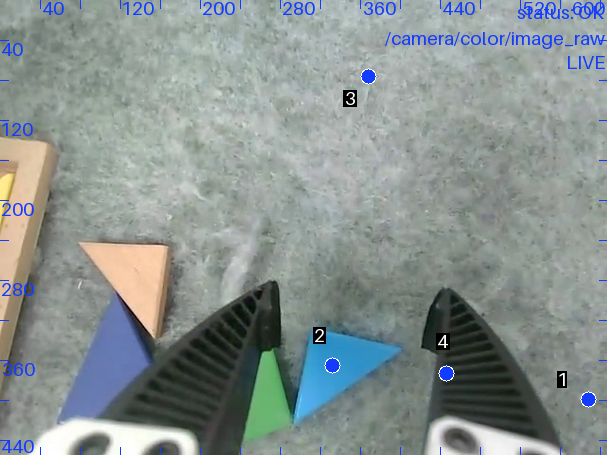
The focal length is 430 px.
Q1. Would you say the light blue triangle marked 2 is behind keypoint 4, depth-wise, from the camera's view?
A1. yep

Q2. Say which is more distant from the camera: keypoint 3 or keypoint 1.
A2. keypoint 3

